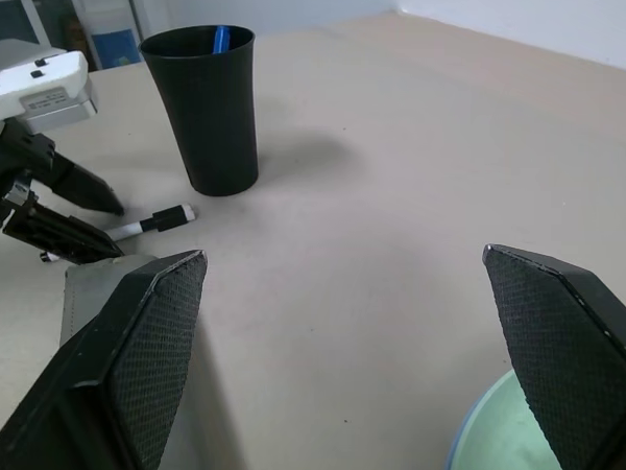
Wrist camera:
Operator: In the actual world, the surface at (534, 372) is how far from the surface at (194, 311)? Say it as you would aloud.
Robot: Seven centimetres
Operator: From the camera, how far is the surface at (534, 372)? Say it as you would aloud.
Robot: Eight centimetres
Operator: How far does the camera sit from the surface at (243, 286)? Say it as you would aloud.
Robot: Twenty-six centimetres
